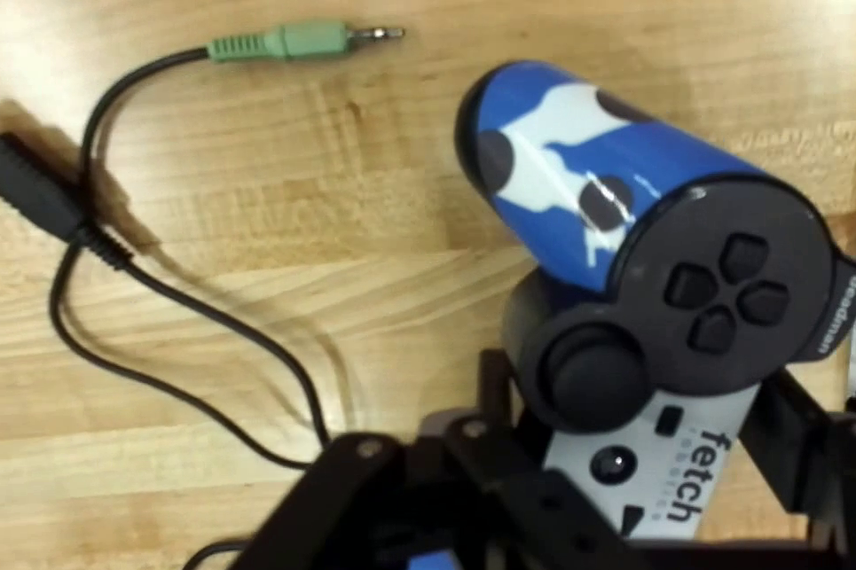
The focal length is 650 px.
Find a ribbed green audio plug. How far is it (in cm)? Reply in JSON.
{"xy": [322, 38], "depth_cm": 16.7}
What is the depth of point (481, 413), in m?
0.125
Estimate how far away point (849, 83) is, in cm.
17.8
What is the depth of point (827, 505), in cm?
11.0
